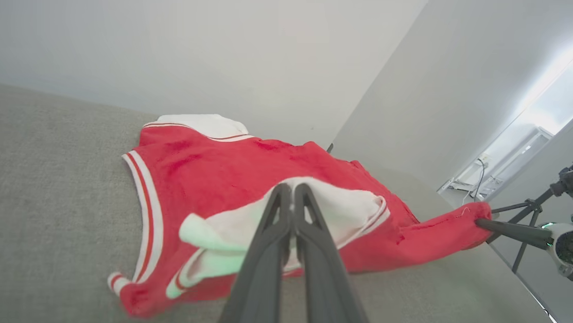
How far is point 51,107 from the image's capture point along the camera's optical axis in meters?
0.28

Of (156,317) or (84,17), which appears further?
(84,17)

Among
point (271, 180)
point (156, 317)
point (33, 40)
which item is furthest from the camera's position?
point (33, 40)

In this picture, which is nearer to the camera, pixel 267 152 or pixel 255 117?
pixel 267 152

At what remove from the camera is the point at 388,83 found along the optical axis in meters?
0.78

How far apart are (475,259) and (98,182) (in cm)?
56.4

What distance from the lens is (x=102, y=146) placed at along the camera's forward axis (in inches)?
10.49

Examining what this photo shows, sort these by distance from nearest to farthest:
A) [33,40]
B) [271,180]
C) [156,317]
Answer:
[156,317] < [271,180] < [33,40]

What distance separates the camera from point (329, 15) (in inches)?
21.65

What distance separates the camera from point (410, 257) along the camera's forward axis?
270 millimetres

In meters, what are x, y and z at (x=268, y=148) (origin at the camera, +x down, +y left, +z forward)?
(-0.022, 0.029, 0.411)

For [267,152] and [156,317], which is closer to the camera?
[156,317]

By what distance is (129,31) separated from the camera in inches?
18.02

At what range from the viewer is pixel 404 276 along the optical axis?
31.5cm

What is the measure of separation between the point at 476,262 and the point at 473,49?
2.268ft

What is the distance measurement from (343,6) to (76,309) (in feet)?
2.11

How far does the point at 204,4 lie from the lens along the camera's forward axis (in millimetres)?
463

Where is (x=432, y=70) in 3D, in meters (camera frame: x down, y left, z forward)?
(-0.299, -0.480, 0.791)

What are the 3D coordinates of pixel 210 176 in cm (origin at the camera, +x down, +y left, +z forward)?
(1.6, 8.5, 29.1)

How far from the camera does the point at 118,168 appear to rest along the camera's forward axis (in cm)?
25.1

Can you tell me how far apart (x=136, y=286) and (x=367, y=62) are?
684 mm

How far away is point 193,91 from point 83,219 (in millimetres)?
426
